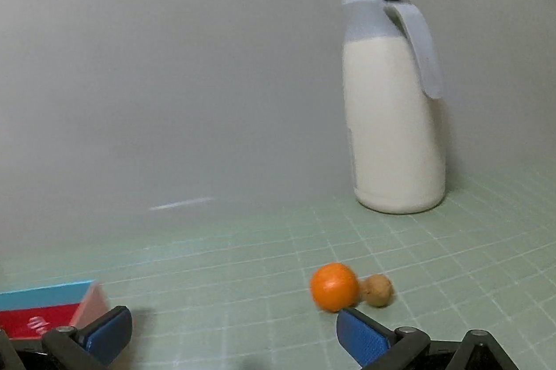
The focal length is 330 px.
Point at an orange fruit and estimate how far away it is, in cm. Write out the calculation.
Pixel: (334, 285)
Opposite edges: (312, 297), (356, 276)
Size in pixels = sqrt((356 - 312)**2 + (297 - 276)**2) = 49 px
Real size ~ 3.8 cm
Depth = focal length * real size / size in pixels = 330 * 3.8 / 49 = 25.6 cm
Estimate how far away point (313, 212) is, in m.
0.439
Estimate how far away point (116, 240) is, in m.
0.505
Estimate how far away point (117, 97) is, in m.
0.460
